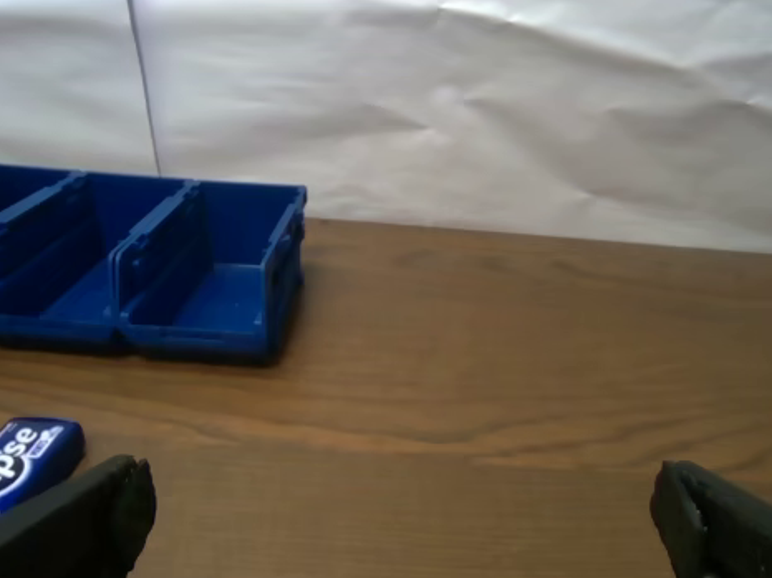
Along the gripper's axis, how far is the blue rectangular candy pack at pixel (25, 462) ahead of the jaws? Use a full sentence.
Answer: Projected onto the approach axis, the distance from the fingertips to the blue rectangular candy pack at pixel (25, 462) comes to 0.119 metres.
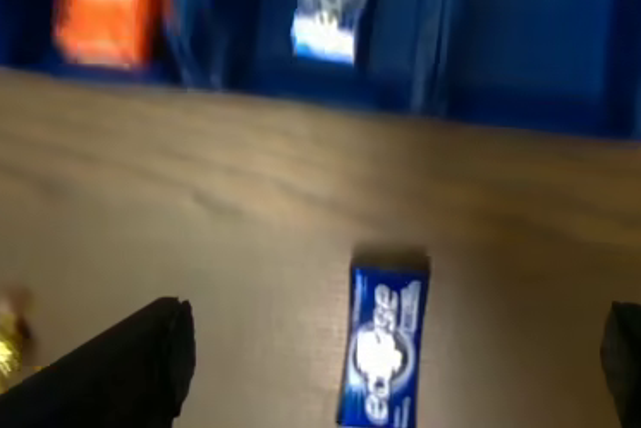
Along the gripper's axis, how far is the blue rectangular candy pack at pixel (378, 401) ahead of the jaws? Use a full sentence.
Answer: Projected onto the approach axis, the distance from the fingertips to the blue rectangular candy pack at pixel (378, 401) comes to 0.094 metres.
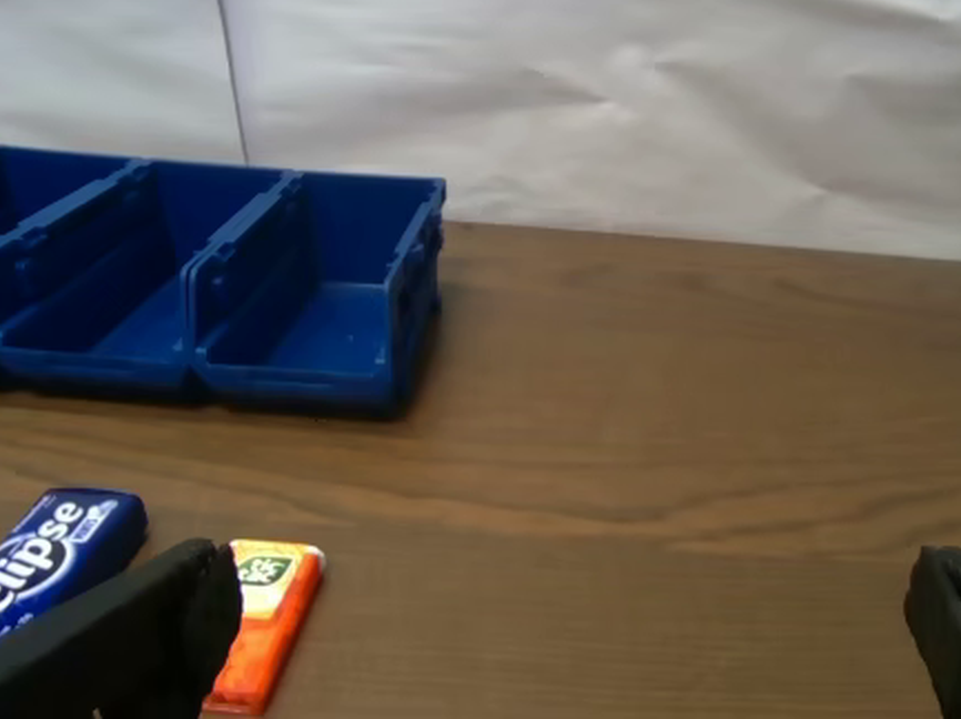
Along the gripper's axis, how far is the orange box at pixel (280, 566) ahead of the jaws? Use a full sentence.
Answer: Projected onto the approach axis, the distance from the fingertips to the orange box at pixel (280, 566) comes to 0.125 metres.
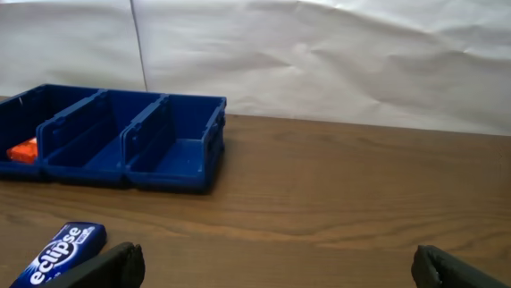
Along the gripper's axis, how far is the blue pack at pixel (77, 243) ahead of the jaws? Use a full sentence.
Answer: Projected onto the approach axis, the distance from the fingertips to the blue pack at pixel (77, 243) comes to 0.122 metres.
